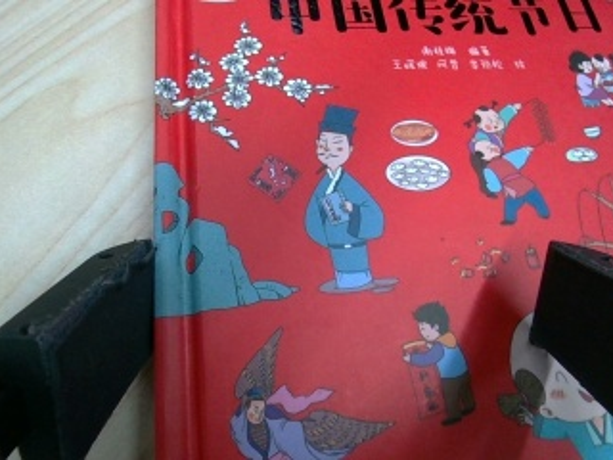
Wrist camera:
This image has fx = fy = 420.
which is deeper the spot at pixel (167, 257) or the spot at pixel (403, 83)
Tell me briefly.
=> The spot at pixel (403, 83), it's more distant.
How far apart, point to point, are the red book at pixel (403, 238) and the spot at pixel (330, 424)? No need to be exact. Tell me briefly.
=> Approximately 0.04m.
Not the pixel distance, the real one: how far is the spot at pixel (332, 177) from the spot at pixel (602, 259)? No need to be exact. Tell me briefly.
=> Looks like 0.06m.
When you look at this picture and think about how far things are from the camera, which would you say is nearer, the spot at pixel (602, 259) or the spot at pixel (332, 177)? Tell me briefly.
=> The spot at pixel (602, 259), by the look of it.
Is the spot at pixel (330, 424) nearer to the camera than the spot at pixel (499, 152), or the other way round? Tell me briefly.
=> Going with the spot at pixel (330, 424).
